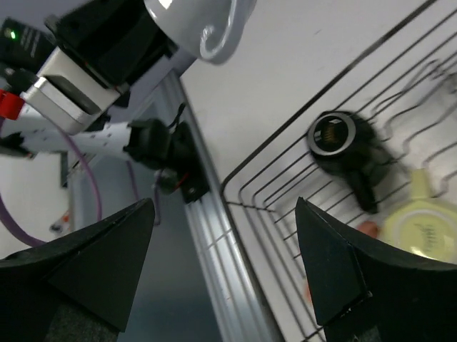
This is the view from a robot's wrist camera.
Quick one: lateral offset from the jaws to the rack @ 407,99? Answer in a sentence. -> The off-center distance of the rack @ 407,99 from the gripper centerline is 0.244 metres to the right.
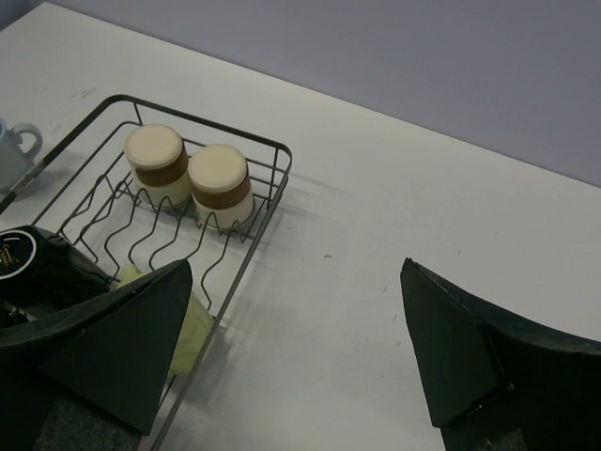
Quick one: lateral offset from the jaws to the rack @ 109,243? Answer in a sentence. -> The off-center distance of the rack @ 109,243 from the gripper centerline is 0.253 metres to the left.
